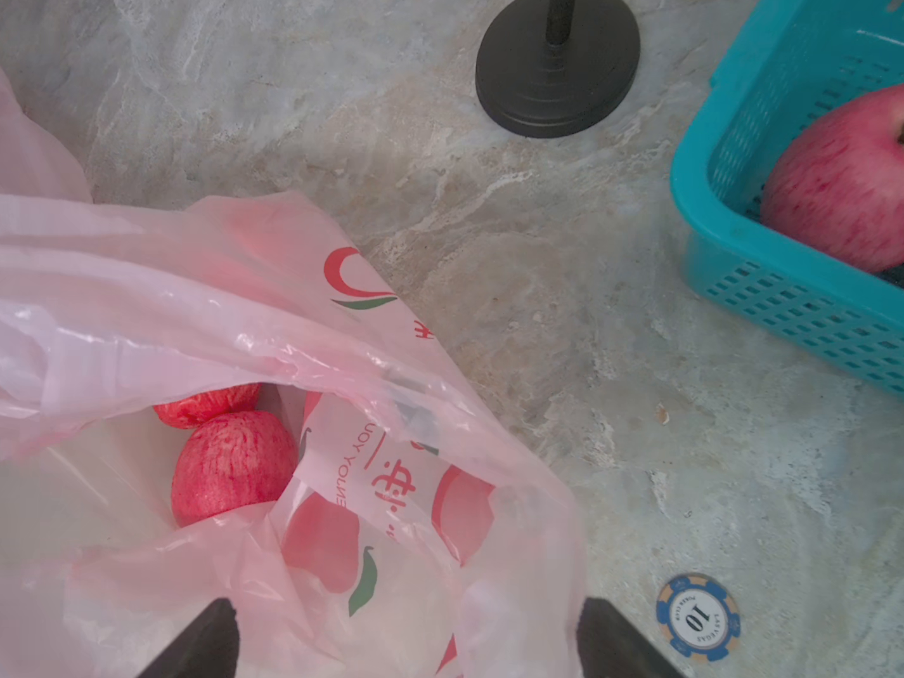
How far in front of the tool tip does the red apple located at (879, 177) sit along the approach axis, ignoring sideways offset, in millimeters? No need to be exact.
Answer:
152
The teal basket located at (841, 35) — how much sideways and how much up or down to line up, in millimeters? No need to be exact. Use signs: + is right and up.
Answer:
(277, 144)
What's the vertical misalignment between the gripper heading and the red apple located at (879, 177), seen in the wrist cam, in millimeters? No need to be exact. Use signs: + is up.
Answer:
73
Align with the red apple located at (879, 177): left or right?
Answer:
right
